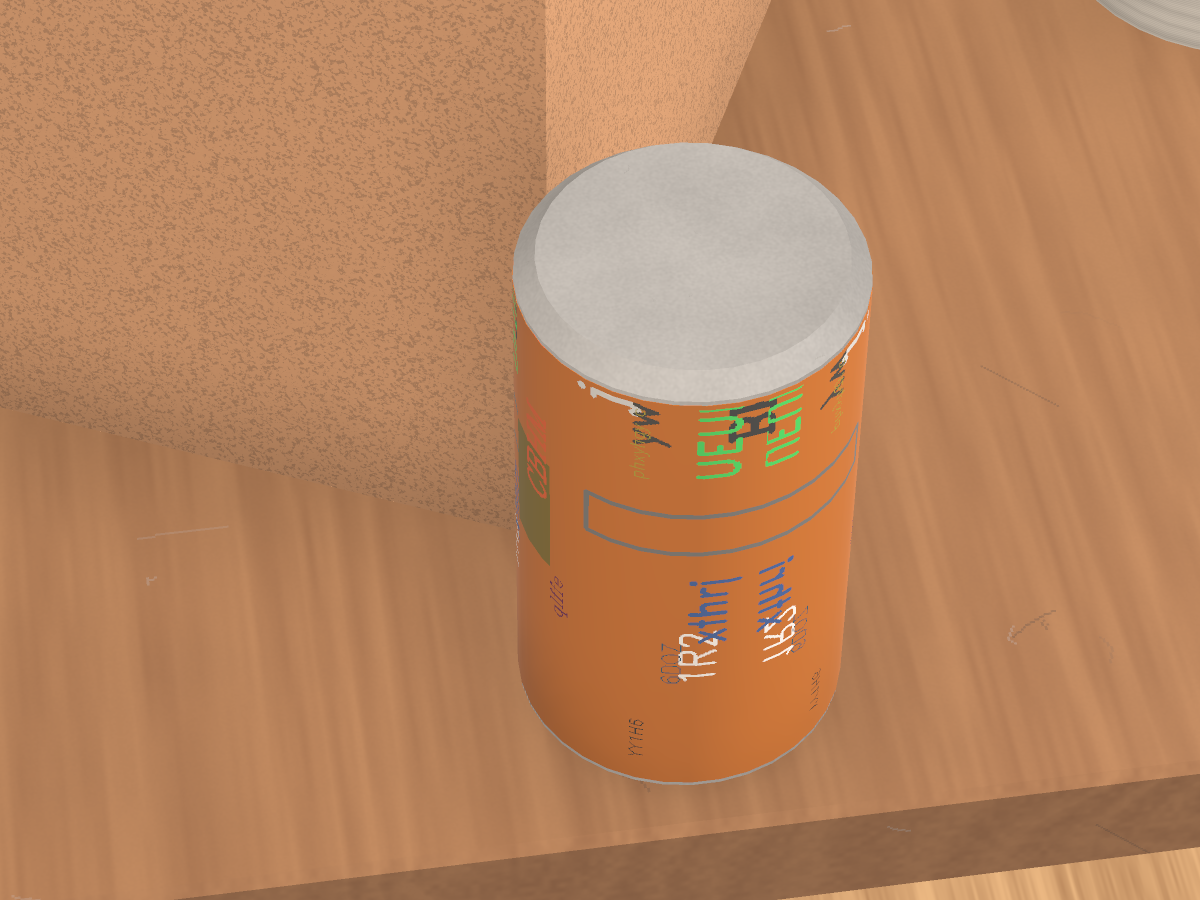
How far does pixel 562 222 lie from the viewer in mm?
716

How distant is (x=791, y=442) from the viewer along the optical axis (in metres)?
0.708

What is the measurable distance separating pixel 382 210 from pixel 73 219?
0.071 meters

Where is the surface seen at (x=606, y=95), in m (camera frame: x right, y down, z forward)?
(0.001, -0.071, 0.781)

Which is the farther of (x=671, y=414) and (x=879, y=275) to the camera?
(x=879, y=275)

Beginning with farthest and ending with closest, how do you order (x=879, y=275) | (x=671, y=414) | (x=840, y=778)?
(x=879, y=275), (x=840, y=778), (x=671, y=414)

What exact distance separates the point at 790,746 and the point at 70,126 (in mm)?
190

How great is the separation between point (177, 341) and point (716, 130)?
0.514 ft

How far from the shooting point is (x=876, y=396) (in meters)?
0.853

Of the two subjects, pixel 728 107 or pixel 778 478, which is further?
pixel 728 107

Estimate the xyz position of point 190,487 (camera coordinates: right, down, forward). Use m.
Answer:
(-0.088, 0.008, 0.834)

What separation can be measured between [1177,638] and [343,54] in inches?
8.48

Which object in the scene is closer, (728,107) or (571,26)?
(571,26)

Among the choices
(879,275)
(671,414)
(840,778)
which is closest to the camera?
(671,414)

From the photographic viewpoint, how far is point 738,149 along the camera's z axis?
72.9cm

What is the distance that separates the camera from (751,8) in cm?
91.5

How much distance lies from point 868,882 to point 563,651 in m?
0.088

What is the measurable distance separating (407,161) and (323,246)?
0.114 ft

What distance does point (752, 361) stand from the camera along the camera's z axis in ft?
2.275

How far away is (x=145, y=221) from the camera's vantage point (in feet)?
2.590

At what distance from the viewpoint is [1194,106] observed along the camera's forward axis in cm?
91.4

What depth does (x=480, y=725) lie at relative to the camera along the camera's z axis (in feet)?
2.600

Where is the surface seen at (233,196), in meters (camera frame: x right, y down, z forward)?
(-0.073, -0.050, 0.776)
